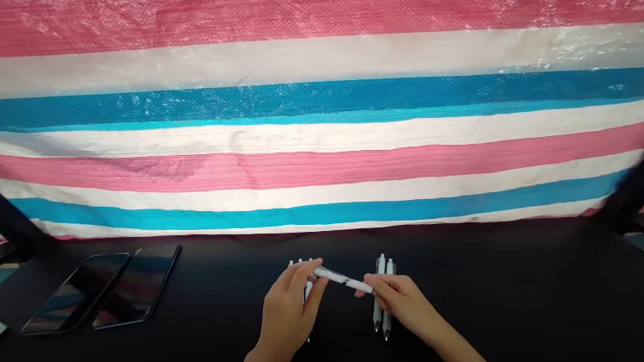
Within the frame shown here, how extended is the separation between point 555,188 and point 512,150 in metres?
0.18

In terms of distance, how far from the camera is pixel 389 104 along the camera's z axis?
309 mm

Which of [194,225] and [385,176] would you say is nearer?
[385,176]

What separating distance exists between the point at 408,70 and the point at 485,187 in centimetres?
29.2

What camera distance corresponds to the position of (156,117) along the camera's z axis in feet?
1.07

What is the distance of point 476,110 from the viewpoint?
319 mm

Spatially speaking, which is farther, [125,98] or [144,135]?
[144,135]

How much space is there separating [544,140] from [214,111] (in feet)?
1.51

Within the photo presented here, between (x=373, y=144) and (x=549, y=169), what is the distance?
315 millimetres

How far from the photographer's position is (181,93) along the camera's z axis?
0.30 metres

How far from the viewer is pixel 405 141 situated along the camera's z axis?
353 mm

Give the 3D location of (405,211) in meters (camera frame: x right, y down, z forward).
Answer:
(0.147, 0.070, 0.487)

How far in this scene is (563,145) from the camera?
1.301 ft

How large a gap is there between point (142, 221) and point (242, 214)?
0.18 meters

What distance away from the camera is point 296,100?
302 mm

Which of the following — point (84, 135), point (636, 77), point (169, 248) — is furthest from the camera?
point (169, 248)

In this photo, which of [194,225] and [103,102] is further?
[194,225]

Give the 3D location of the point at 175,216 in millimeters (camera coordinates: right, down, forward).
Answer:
(-249, 78, 488)

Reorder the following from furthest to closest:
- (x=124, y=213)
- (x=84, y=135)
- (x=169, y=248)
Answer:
(x=169, y=248) → (x=124, y=213) → (x=84, y=135)

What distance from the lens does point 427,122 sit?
1.089 feet

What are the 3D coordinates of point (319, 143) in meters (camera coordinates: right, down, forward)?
(-0.002, -0.067, 0.359)

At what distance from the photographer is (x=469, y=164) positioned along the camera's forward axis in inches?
15.70

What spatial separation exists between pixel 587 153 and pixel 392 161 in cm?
33.3
